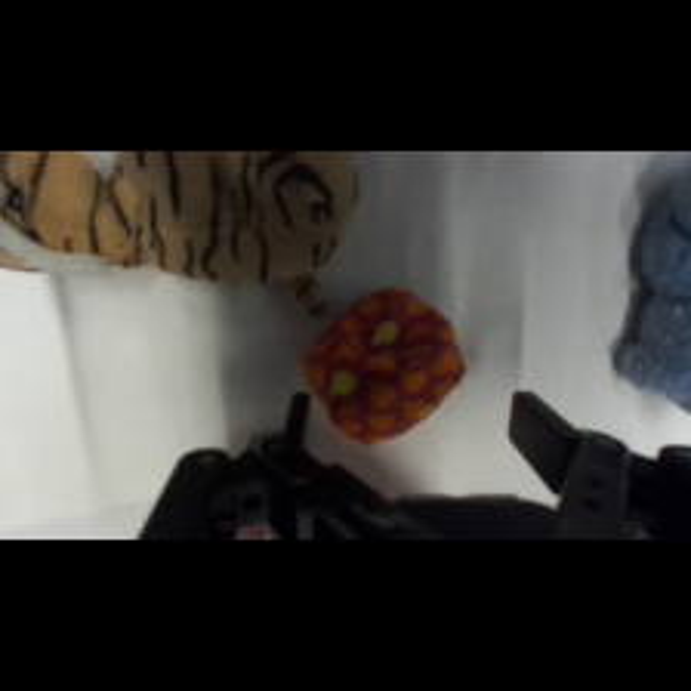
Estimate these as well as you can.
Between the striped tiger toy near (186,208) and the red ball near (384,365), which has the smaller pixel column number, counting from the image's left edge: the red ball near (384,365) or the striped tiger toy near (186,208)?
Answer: the striped tiger toy
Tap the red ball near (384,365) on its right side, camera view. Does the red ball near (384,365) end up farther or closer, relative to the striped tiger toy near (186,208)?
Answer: closer
